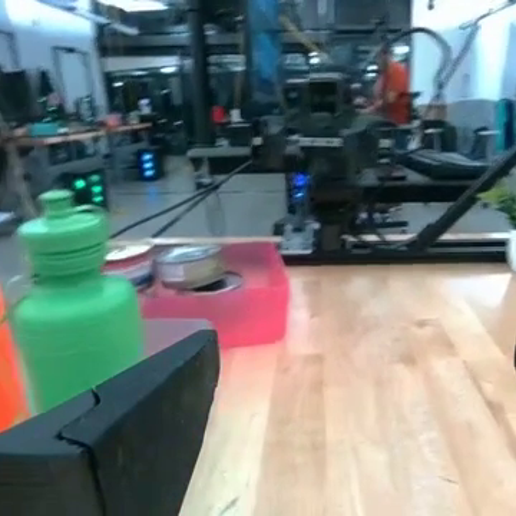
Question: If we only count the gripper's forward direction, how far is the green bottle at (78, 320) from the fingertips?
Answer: Around 14.3 centimetres

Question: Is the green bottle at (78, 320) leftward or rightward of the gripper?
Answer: Left

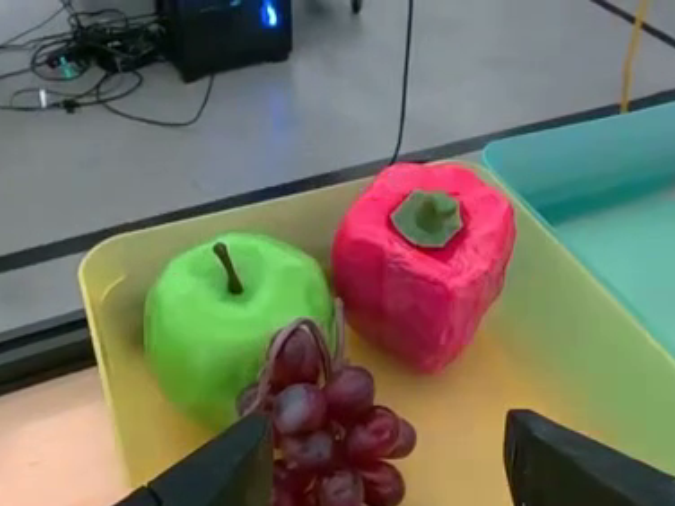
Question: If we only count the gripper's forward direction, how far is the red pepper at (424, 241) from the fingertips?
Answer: Around 12.7 centimetres

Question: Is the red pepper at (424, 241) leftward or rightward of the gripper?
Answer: Right

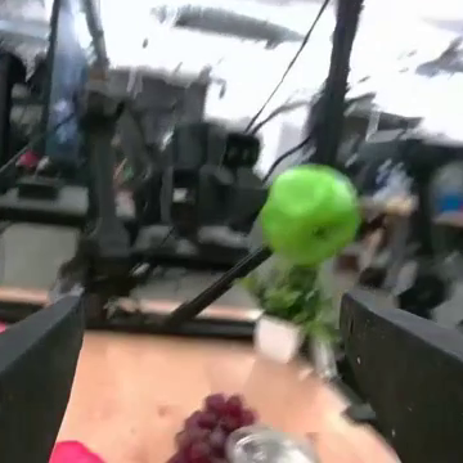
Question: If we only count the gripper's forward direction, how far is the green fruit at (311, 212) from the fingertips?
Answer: Around 24.7 centimetres

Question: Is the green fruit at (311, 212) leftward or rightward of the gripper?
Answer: Right

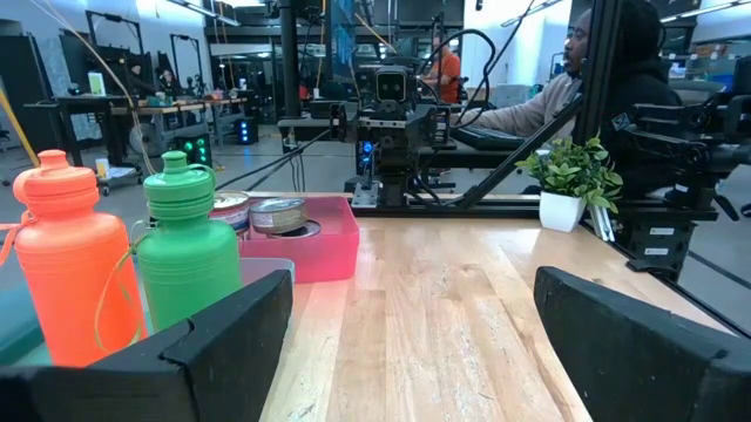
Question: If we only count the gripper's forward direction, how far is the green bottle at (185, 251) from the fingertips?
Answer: Around 14.8 centimetres

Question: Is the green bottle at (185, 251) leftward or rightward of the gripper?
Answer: Left

